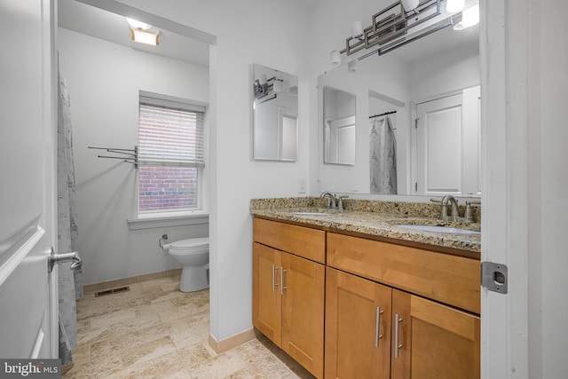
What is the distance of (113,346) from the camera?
1.75 metres

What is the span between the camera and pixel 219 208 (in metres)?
1.72

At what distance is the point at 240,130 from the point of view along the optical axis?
182 cm

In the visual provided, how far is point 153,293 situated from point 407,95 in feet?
9.24

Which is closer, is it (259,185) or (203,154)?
(259,185)

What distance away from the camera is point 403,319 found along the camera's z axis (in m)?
0.98

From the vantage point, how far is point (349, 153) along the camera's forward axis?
2014 mm

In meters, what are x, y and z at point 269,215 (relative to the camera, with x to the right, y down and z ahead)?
(-0.10, 0.17, 1.68)

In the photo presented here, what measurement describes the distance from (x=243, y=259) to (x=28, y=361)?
1488 millimetres

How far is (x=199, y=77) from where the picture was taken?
3.21 metres

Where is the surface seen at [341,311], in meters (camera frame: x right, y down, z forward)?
(0.27, 0.57, 1.22)

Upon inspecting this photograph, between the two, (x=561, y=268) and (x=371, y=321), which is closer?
(x=561, y=268)

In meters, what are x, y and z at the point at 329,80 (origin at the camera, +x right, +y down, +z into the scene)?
(0.37, -0.89, 2.11)

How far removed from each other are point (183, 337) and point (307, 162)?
1642 mm

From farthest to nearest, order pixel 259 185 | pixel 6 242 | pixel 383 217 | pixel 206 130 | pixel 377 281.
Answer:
pixel 206 130
pixel 259 185
pixel 383 217
pixel 377 281
pixel 6 242

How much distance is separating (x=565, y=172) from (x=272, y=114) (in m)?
1.73

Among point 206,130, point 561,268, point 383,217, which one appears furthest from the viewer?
point 206,130

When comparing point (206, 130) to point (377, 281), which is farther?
point (206, 130)

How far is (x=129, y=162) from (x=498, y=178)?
3125mm

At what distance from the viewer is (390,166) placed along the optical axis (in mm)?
1739

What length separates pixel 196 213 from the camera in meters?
3.29

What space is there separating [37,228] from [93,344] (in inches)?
71.6

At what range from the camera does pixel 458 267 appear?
83 centimetres
